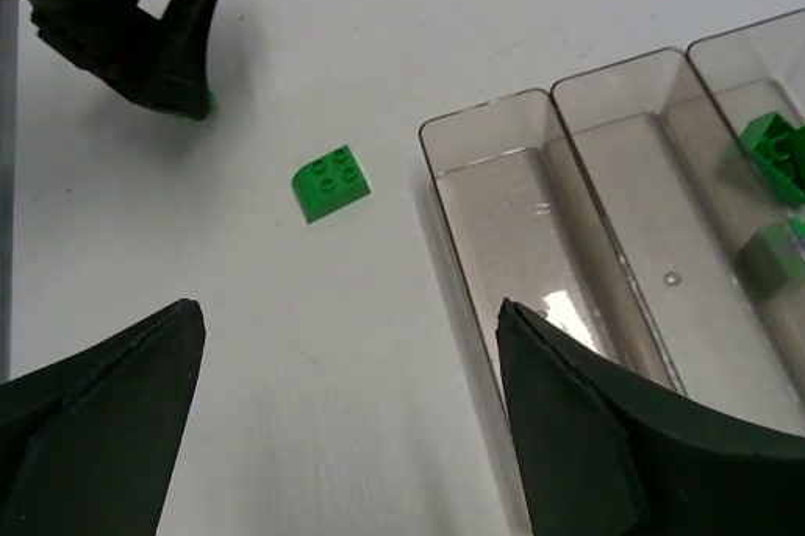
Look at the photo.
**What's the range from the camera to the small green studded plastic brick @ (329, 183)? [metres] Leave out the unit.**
0.402

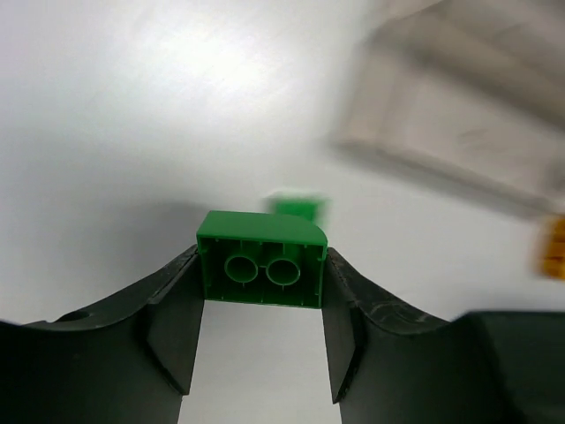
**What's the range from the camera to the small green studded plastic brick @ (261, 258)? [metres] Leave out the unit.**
0.131

